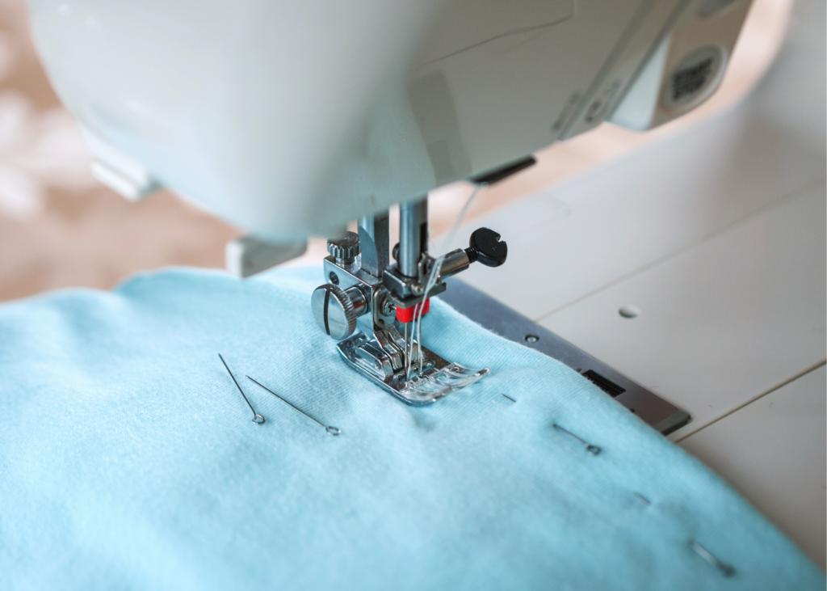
The z-distance from the camera to the spot at <390, 452> is 10 in.
The camera sees the presser foot at <396, 369> at a depth of 10 in.
How much farther the spot at <535, 293> is than the spot at <240, 187> from the camera: 4 in.
The camera sees the straight pin at <296, 408> at a depth of 10 in.
The silver metal machine part at <566, 355> lies at roughly 11 in from the camera.
The camera depth at the spot at <413, 377> is 10 in.
